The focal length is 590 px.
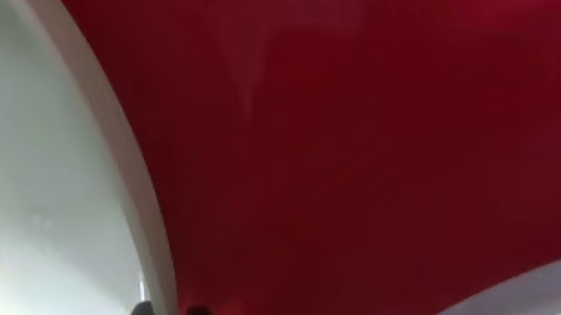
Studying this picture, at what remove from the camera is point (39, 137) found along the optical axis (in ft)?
0.319

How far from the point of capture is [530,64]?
87mm

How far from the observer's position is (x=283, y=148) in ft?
0.319

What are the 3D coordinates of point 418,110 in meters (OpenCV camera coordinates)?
(0.020, -0.007, 0.092)

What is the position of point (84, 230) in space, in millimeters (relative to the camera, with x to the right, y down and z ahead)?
(-35, 13, 102)

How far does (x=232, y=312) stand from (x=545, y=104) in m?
0.059

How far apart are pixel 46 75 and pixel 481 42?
0.066m

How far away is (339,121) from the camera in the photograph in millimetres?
94

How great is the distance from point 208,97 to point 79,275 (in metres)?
0.041

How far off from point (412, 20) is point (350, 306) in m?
0.048

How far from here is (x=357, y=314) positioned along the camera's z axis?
0.343 ft

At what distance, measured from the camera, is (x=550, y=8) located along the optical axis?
0.082 meters

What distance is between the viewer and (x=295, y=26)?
3.50 inches

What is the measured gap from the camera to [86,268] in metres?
0.104

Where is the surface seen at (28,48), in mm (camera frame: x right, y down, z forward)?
(-41, -18, 91)

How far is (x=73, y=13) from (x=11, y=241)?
0.046 metres

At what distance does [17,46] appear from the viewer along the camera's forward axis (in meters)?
0.091
